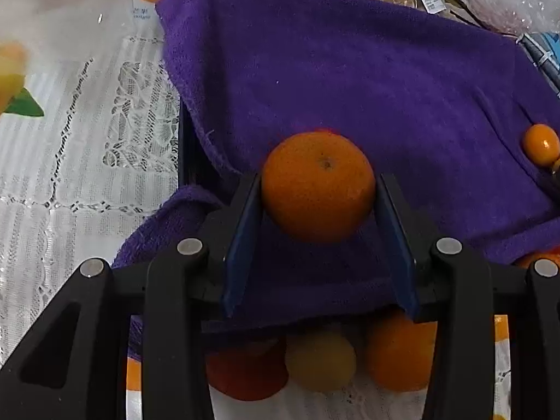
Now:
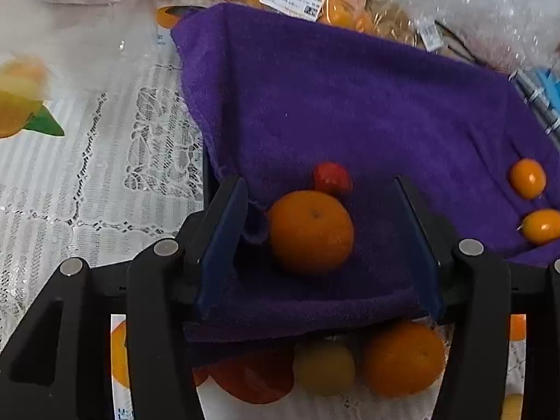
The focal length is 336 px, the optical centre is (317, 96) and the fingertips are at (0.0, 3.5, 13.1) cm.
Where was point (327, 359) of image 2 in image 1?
[323, 350]
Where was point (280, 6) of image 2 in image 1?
out of view
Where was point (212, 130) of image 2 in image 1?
[194, 95]
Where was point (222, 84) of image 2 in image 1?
[204, 49]
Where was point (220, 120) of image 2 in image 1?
[203, 86]
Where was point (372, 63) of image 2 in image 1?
[369, 28]
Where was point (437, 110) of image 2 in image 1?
[441, 74]
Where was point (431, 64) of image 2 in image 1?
[432, 27]
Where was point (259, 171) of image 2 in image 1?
[248, 141]
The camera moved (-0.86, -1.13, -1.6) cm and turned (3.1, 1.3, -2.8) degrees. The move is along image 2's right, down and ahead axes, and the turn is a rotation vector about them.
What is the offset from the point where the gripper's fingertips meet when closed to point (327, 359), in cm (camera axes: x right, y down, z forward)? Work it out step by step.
Same point in image 1: (323, 350)
Lens distortion: too large to triangulate
Depth by eye ~ 10.5 cm
Right of the camera ~ 0.4 cm
Down from the camera ~ 10.6 cm
From the fingertips = (right, down, depth) - fingertips = (0.4, 10.6, 10.5) - (0.0, 3.5, 13.1) = (0.4, 7.1, -2.6) cm
Would closing now pinch that exact spot? no
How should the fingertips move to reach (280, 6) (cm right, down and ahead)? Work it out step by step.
Same point in image 1: out of view, so can't triangulate
Depth by eye ~ 30.5 cm
Right of the camera ~ -3.5 cm
Down from the camera ~ -8.5 cm
From the fingertips = (right, down, depth) - fingertips = (-3.5, -8.5, 30.5) - (0.0, 3.5, 13.1) = (-3.5, -12.0, 17.4) cm
Would closing now pinch that exact spot? no
